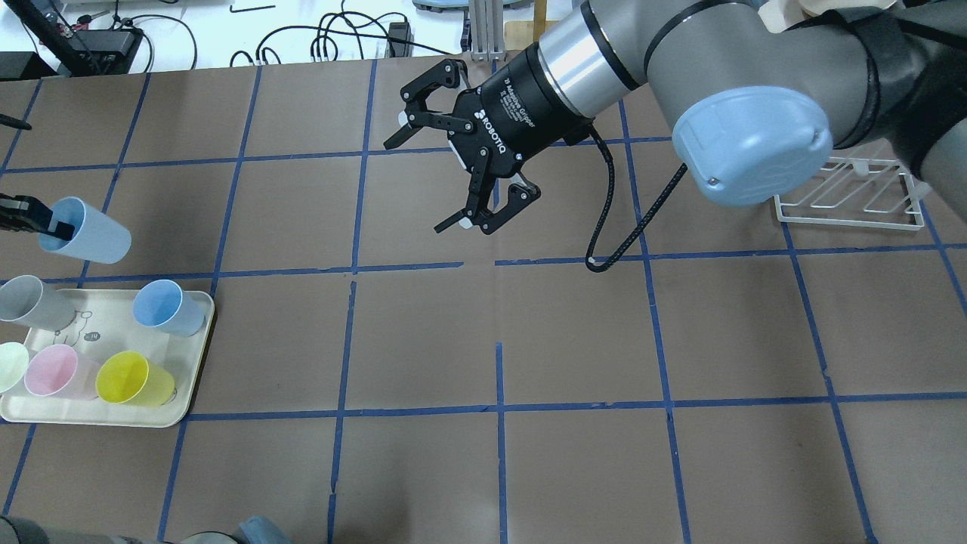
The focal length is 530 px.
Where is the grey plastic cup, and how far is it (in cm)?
(24, 299), 85.1 cm
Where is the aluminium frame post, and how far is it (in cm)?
(486, 17), 97.3 cm
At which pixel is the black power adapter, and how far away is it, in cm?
(400, 42), 118.5 cm
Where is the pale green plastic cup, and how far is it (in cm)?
(14, 361), 80.1 cm
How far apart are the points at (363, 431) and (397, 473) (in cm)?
7.9
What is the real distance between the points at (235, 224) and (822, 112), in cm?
90.8
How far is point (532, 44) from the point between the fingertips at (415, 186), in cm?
17.3
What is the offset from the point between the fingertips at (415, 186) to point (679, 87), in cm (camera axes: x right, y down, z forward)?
18.5, -2.9, -19.1
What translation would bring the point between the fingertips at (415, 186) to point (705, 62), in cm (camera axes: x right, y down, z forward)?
19.6, -4.0, -20.1
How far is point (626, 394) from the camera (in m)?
0.79
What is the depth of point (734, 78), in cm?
29.5
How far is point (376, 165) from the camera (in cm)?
98.4
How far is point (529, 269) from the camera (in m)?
0.87
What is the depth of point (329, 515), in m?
0.74
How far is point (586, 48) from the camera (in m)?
0.37
